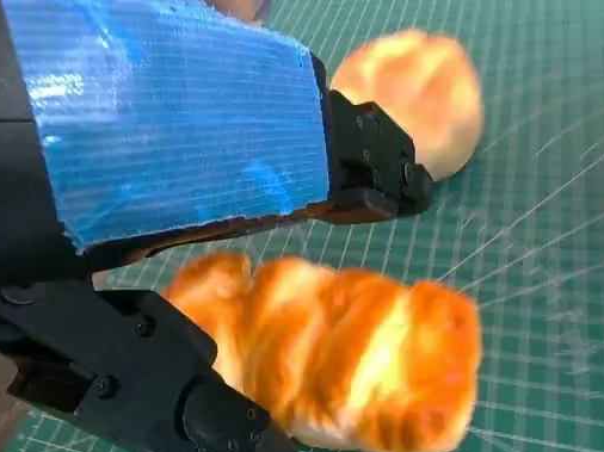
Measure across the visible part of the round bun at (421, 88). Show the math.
Actual span ~ 6.9 cm
Edge pixels: (369, 42), (479, 140)
Span in the image = sqrt((479 - 369)**2 + (140 - 42)**2) = 147 px
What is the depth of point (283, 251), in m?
0.22
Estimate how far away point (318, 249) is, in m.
0.22
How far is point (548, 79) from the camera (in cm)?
24.9
